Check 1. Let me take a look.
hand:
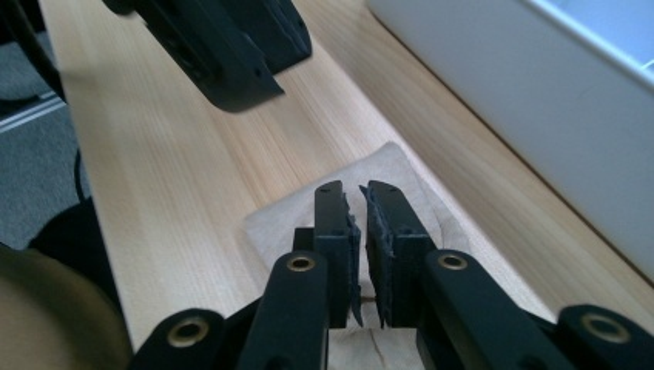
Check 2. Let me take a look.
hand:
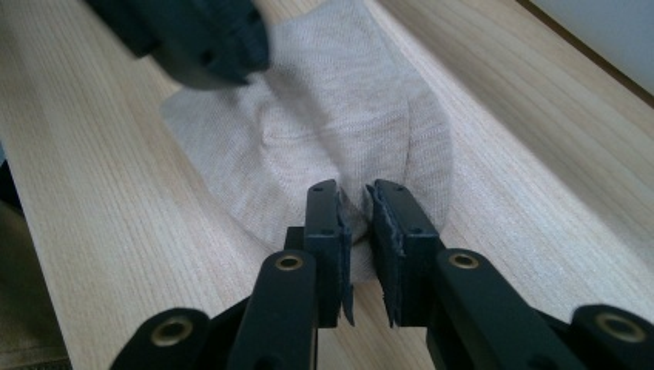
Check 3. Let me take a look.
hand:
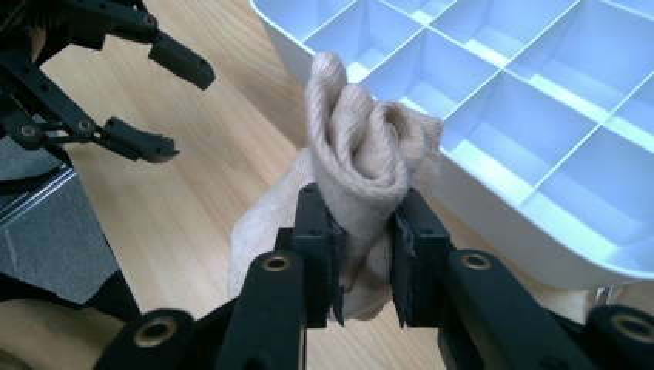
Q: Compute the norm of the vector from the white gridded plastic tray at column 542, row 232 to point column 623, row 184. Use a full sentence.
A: In the real scene, the white gridded plastic tray at column 542, row 232 and point column 623, row 184 are separated by 9.3 centimetres, point to point.
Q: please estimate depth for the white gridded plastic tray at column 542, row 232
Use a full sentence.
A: The depth at the white gridded plastic tray at column 542, row 232 is 14.3 centimetres.
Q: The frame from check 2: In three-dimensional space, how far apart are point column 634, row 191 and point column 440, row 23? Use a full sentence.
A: Measured in 3D, the distance from point column 634, row 191 to point column 440, row 23 is 9.5 centimetres.
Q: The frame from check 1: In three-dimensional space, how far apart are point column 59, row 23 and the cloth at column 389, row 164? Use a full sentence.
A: The cloth at column 389, row 164 lies at a distance from point column 59, row 23 of about 29.5 centimetres.
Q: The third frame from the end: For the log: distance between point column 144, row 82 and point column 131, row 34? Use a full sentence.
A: Point column 144, row 82 and point column 131, row 34 sit about 5.6 centimetres from each other.
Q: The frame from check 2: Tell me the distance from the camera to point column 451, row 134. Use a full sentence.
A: The distance from the camera to point column 451, row 134 is 12.4 centimetres.
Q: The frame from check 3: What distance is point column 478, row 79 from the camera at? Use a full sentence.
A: The depth of point column 478, row 79 is 22.6 centimetres.
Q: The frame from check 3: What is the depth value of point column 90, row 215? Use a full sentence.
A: In camera coordinates, point column 90, row 215 has a depth of 116.4 centimetres.
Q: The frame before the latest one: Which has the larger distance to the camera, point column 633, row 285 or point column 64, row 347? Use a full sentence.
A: Of point column 633, row 285 and point column 64, row 347, the more remote from the camera is point column 64, row 347.
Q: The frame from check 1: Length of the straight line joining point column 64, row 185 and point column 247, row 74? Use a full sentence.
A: The 3D distance between point column 64, row 185 and point column 247, row 74 comes to 119.3 centimetres.
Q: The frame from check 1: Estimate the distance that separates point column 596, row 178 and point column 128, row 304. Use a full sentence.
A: A string stretched from point column 596, row 178 to point column 128, row 304 would measure 22.8 centimetres.
